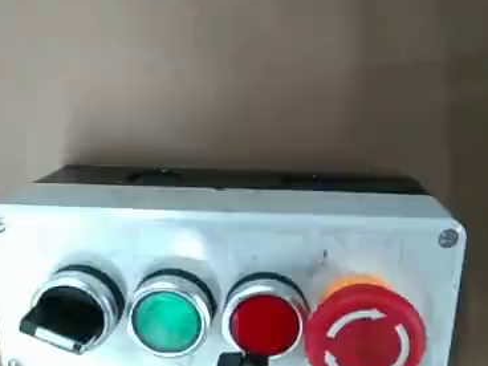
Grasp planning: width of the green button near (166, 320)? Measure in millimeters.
About 23 millimeters across.

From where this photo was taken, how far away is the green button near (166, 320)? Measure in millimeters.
The camera is 175 millimeters from the green button near (166, 320).

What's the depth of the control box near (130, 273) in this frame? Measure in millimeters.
The control box near (130, 273) sits about 182 millimeters away.

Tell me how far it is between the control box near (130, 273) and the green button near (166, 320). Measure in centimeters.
About 2.2 centimeters.

